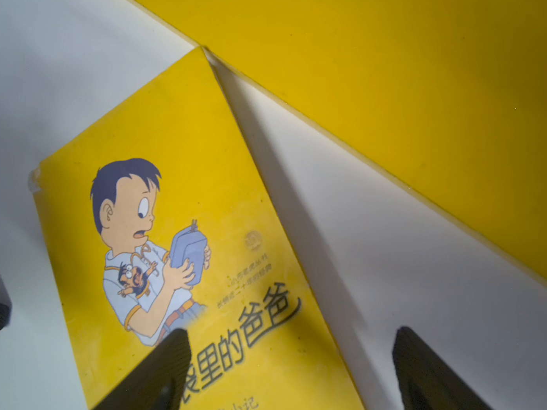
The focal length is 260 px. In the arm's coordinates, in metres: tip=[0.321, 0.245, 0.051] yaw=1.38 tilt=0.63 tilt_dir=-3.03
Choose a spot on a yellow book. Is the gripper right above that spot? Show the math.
Yellow book: at (169, 246)
Going straight down, the gripper lands at: (302, 318)
Offset right in the picture ≈ -0.073 m
Offset up in the picture ≈ 0.030 m
Picture right, in the arm's axes = (cos(yaw), sin(yaw)) = (cos(1.38), sin(1.38)) = (0.190, 0.982)
Picture up, in the arm's axes = (-sin(yaw), cos(yaw)) = (-0.982, 0.190)
Move = offset right × picture right + offset up × picture up = -0.073 × (0.190, 0.982) + 0.030 × (-0.982, 0.190) = (-0.043, -0.066) m
Target = tip + move = (0.321, 0.245) + (-0.043, -0.066) = (0.278, 0.179) m
Length of the move = √((-0.043)² + (-0.066)²) = 0.079 m
Lined up (within 0.02 m)? 0.079 ≥ 0.02, so no
